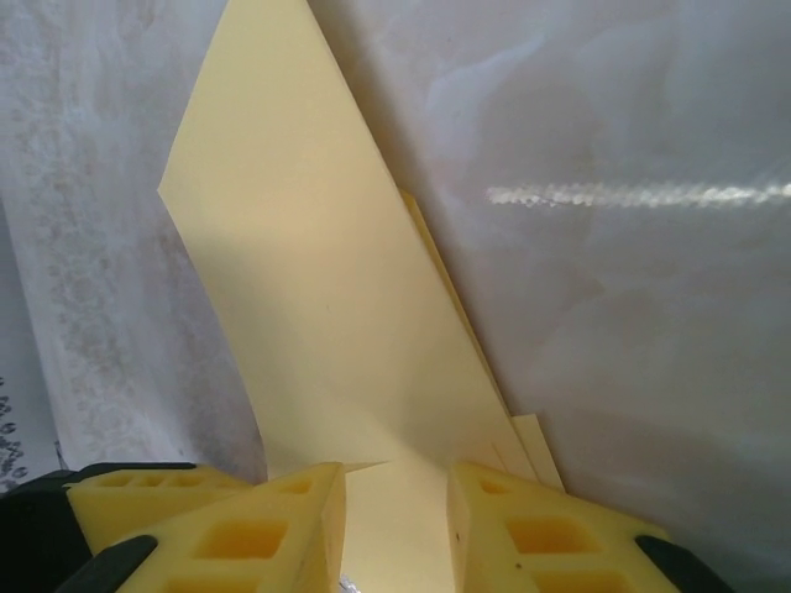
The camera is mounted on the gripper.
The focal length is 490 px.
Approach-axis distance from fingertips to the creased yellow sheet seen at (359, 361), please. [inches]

0.9 inches forward.

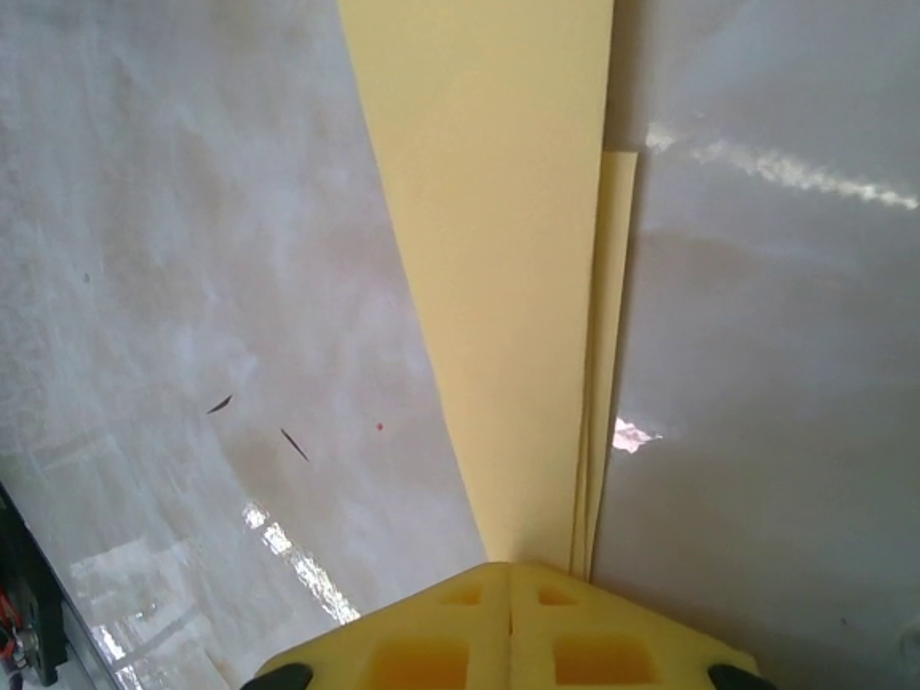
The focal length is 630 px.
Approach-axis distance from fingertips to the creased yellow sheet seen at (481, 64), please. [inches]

0.7 inches forward.

